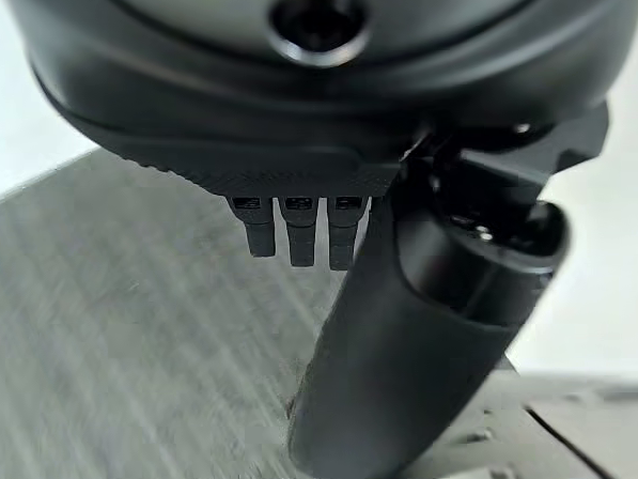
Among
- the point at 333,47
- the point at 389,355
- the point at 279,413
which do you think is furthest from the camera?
the point at 279,413

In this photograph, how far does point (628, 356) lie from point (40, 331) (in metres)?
0.817

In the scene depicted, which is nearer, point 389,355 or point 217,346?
point 389,355

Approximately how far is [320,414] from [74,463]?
623 mm

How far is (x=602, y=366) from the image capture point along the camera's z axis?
0.374 meters

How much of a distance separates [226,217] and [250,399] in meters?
0.321

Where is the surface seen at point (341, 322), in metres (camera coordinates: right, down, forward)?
(0.005, 0.020, 0.076)

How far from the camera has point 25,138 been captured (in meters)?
0.541

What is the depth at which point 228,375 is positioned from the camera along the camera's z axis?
1.756 ft

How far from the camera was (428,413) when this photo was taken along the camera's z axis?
0.221 ft

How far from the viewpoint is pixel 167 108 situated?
0.050 m

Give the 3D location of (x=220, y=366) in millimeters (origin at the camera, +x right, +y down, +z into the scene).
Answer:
(-165, 213, 538)

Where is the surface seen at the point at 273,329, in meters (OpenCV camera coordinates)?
(-0.081, 0.158, 0.560)

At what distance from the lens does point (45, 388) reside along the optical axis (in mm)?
507

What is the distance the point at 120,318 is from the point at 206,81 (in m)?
0.611

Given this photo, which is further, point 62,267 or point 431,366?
point 62,267

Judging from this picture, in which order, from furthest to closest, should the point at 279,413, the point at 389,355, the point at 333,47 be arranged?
1. the point at 279,413
2. the point at 389,355
3. the point at 333,47

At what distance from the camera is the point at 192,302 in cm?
56.1

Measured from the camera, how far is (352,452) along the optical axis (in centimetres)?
8.1

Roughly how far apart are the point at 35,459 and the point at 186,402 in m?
0.231

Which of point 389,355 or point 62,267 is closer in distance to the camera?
point 389,355

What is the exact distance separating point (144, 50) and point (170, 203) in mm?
614

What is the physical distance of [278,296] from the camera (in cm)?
57.5
